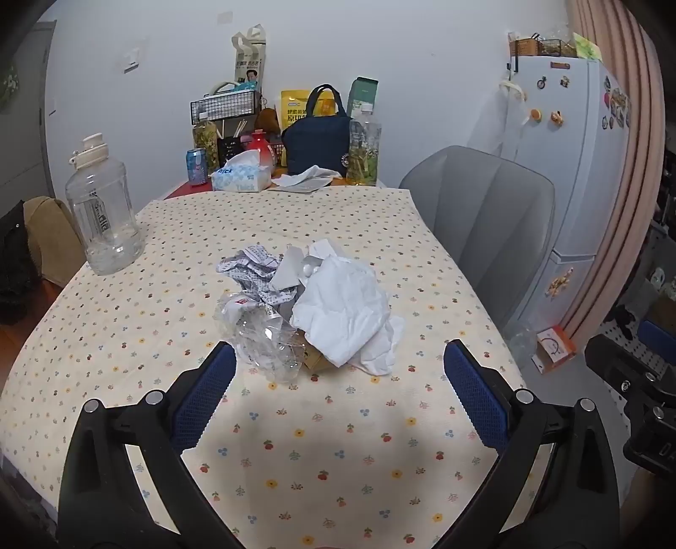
Checking point x=429, y=302 against point x=500, y=148, the farther from the camera turns out to be point x=500, y=148.
Point x=461, y=254 is at a depth of 677 millimeters.
The distance between the lens and point x=320, y=164 is 711 millimeters.
Ranking point x=377, y=142 and point x=502, y=291 by depth, the farther comes out as point x=377, y=142.
Point x=343, y=131 has a depth from the camera of 664 millimeters.
